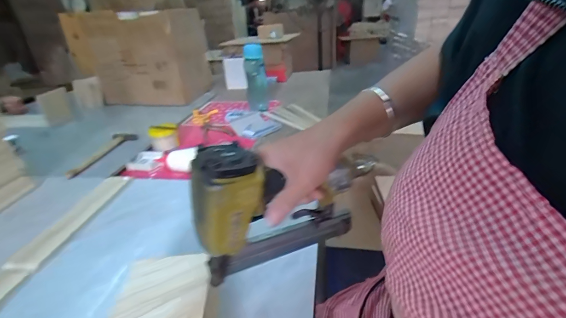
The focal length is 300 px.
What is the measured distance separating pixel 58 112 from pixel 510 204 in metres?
1.347

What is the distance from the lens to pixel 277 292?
0.403 m

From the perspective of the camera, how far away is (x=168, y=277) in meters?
0.356

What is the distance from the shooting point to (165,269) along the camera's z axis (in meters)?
0.368

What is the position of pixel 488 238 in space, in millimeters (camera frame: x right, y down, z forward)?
(102, 40, 150)

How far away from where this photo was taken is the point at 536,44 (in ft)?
0.536

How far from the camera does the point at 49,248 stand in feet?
1.637

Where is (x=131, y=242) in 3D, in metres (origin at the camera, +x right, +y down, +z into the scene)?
(-0.256, 0.142, 0.510)

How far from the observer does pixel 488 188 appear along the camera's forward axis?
15.5 cm

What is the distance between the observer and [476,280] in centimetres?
14.6

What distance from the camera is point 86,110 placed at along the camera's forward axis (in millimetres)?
1196

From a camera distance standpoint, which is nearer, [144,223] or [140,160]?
[144,223]

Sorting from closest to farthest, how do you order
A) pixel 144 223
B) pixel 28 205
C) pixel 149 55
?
pixel 144 223
pixel 28 205
pixel 149 55

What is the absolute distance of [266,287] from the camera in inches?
16.09

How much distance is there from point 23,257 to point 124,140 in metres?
0.485

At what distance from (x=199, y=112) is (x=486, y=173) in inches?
41.98

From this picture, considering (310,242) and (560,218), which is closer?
(560,218)

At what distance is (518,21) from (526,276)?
14.9 cm

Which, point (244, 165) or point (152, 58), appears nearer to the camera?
point (244, 165)

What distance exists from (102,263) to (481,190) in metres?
0.514

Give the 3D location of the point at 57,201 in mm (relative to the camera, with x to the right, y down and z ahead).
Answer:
(-482, 92, 645)

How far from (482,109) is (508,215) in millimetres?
58

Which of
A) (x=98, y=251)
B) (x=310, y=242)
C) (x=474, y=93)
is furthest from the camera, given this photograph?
(x=98, y=251)
